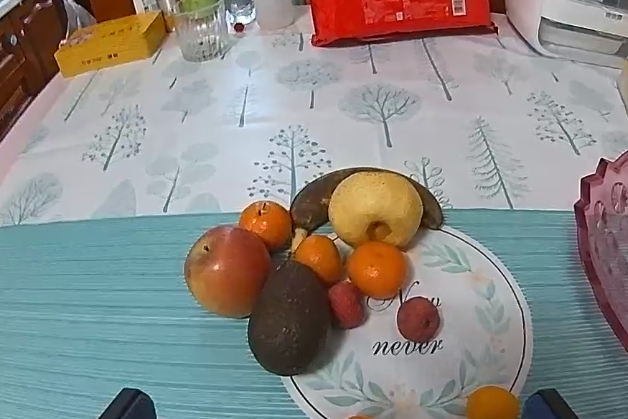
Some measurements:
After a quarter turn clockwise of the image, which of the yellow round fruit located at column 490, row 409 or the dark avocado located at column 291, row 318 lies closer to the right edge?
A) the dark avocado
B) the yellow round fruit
A
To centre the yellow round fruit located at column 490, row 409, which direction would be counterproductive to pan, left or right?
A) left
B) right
A
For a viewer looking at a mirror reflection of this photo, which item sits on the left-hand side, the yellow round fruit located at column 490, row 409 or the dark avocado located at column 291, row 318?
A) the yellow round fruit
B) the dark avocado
A
